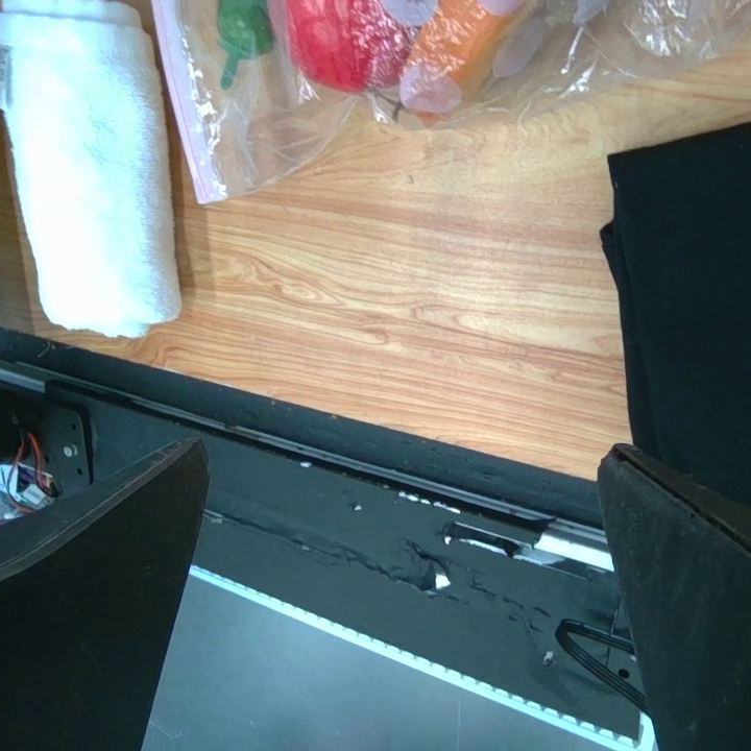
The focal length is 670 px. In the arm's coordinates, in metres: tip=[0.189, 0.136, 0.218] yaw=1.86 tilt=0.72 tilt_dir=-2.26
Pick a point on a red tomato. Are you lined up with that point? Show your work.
Red tomato: at (346, 40)
Spot straight below the gripper: (590, 291)
Offset right in the picture ≈ -0.091 m
Offset up in the picture ≈ 0.109 m
Picture right, in the arm's axes = (cos(yaw), sin(yaw)) = (cos(1.86), sin(1.86)) = (-0.285, 0.958)
Picture up, in the arm's axes = (-sin(yaw), cos(yaw)) = (-0.958, -0.285)
Move = offset right * picture right + offset up * picture up = -0.091 * (-0.285, 0.958) + 0.109 * (-0.958, -0.285) = (-0.078, -0.118) m
New position = tip + move = (0.189, 0.136) + (-0.078, -0.118) = (0.111, 0.018) m
Length of the move = sqrt((-0.078)^2 + (-0.118)^2) = 0.141 m
Lined up (within 0.02 m)? 0.141 >= 0.02, so no
